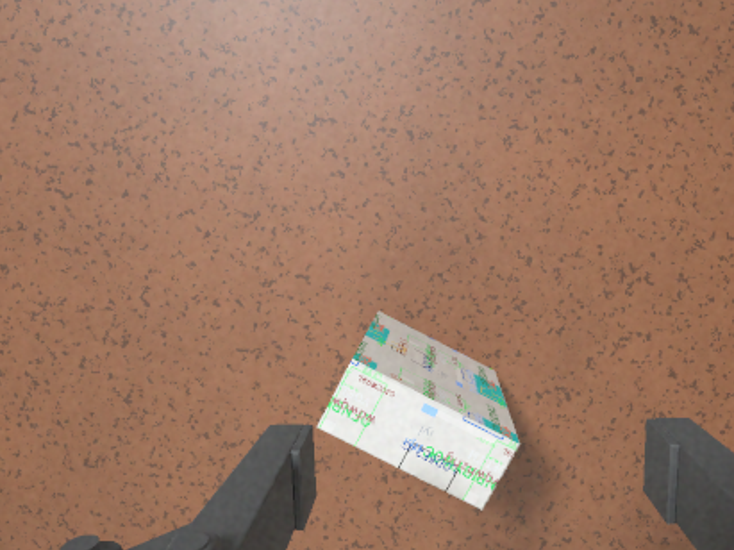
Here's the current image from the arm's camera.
Prompt: Compute the depth of the box at (424, 411) in camera coordinates. Report lengths in meters. Answer in JSON.
Response: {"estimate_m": 0.209}

Prompt: how far away is the box at (424, 411) from the spot at (704, 227)
Report lengths in meters. Answer in JSON.
Response: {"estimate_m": 0.178}

Prompt: Depth to the spot at (40, 150), please. Report lengths in meters. Answer in JSON.
Response: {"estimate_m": 0.315}

